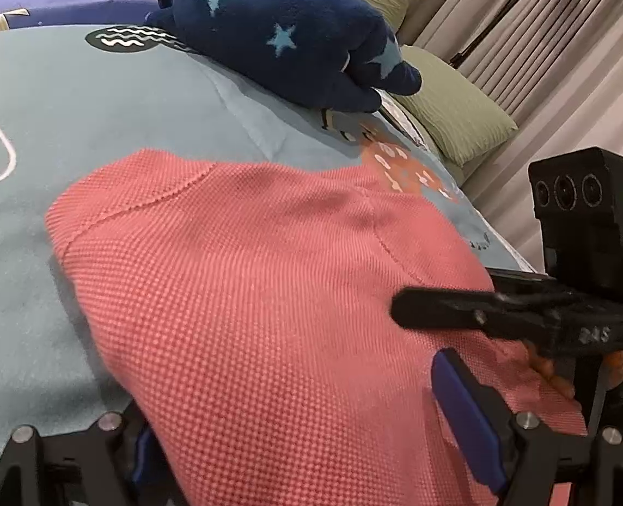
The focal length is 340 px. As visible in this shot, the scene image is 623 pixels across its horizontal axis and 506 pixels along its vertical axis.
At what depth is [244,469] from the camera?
0.208 feet

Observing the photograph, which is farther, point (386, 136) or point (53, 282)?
point (386, 136)

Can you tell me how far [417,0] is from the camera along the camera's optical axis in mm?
1134

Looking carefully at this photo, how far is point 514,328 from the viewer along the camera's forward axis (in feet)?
0.370

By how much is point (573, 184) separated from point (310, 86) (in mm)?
207

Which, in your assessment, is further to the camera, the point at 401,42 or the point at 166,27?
the point at 401,42

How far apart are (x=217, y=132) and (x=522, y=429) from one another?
20.9cm

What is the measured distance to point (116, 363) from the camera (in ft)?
0.239

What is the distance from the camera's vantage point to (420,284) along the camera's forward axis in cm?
15.8

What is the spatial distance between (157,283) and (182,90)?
185mm

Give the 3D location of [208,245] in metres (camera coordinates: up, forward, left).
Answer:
(0.003, 0.105, 0.033)

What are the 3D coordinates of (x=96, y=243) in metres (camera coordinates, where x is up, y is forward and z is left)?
(0.003, 0.085, 0.064)

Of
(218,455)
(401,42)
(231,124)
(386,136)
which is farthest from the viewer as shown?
(401,42)

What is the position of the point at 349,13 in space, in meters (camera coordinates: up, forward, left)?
(0.191, 0.215, -0.029)

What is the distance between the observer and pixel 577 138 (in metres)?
0.869

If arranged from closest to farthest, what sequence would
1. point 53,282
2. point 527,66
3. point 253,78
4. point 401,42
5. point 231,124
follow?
point 53,282
point 231,124
point 253,78
point 527,66
point 401,42

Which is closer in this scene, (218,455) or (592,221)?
(218,455)

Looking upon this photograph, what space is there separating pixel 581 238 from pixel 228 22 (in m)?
0.304

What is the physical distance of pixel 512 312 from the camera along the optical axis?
11.8 cm

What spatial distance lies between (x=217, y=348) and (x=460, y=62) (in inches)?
57.39

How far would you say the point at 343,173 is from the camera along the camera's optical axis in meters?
0.201

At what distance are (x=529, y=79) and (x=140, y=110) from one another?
1291mm

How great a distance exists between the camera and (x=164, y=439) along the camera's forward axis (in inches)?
2.59
